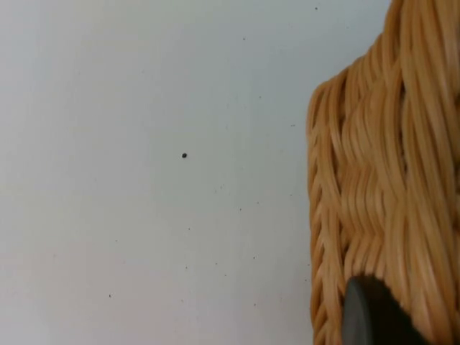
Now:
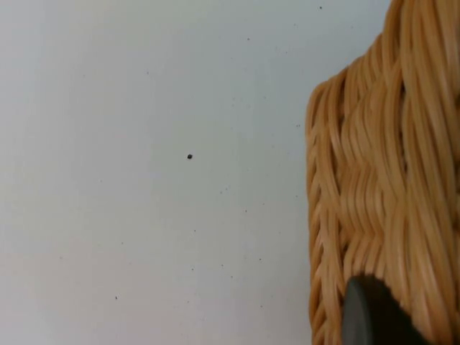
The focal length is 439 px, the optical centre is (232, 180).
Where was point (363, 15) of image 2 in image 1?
[361, 16]
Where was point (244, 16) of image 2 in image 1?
[242, 15]
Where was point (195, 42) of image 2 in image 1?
[191, 40]
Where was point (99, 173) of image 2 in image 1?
[94, 171]
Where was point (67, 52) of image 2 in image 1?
[63, 49]
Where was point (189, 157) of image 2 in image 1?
[183, 155]
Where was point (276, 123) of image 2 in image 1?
[272, 124]
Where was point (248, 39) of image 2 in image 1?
[245, 38]
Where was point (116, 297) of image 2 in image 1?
[109, 296]
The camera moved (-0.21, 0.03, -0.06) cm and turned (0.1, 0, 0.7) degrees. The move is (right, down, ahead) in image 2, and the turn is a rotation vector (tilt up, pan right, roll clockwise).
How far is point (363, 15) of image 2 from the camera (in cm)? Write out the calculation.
In image 1: (361, 16)
Lens distortion: small
Corrected for the turn = (361, 16) rotated by (-0.1, 0, -0.7) degrees = (359, 15)
Shift in x = 359 - 363 = -4 px, too small to triangulate
Depth ≈ 24.1 cm
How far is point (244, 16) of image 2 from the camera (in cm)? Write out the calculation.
In image 1: (242, 15)
Lens distortion: small
Corrected for the turn = (242, 15) rotated by (-0.1, 0, -0.7) degrees = (240, 16)
Shift in x = 240 - 244 = -4 px, too small to triangulate
Depth ≈ 21.8 cm
